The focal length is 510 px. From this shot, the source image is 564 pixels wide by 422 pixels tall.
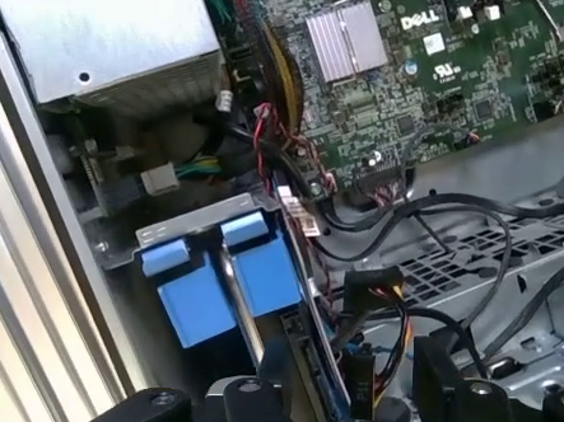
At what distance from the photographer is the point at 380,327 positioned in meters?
0.267

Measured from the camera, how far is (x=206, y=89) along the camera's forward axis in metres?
0.264

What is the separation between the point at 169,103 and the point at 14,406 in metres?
0.238

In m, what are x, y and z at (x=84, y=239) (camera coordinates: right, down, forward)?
(-0.066, 0.010, 0.173)

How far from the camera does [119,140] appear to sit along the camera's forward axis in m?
0.224

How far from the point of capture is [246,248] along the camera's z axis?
19.3 cm

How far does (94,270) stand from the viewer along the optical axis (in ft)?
0.573

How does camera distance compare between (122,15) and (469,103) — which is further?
(469,103)

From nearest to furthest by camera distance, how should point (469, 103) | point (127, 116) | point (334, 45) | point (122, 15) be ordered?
point (122, 15)
point (127, 116)
point (334, 45)
point (469, 103)

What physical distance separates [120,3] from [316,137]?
177mm

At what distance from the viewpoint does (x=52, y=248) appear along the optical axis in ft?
1.116

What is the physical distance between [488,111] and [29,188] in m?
0.311

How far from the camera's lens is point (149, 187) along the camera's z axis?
22.9 centimetres

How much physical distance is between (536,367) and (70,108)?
9.97 inches

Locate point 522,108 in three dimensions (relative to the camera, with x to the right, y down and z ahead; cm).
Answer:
(17.1, -7.3, 34.5)

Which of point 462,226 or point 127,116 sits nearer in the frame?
point 127,116

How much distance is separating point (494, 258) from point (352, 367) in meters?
0.159

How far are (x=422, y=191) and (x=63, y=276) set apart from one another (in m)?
0.252

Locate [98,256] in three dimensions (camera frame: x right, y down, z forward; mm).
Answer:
(-65, 16, 183)

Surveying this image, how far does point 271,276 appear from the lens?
0.638 ft

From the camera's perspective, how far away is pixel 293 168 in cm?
25.0

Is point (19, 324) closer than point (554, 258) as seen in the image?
No

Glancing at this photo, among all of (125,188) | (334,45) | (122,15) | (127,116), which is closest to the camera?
(122,15)
